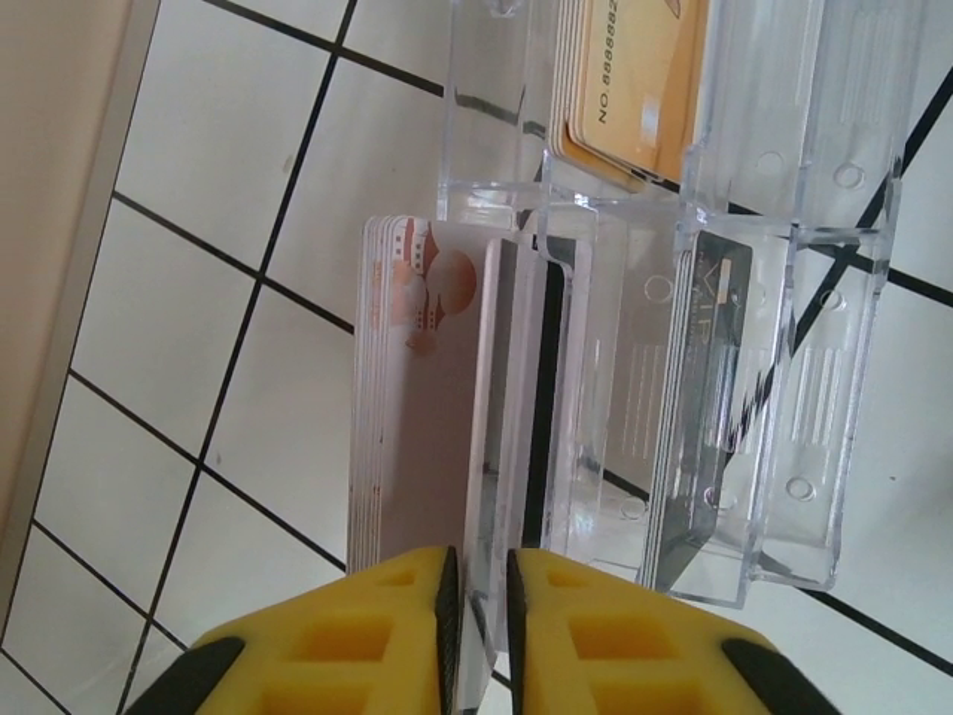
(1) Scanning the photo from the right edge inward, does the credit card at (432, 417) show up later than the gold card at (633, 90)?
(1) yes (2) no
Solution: 1
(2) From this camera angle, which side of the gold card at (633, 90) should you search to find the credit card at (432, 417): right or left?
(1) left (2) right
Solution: 1
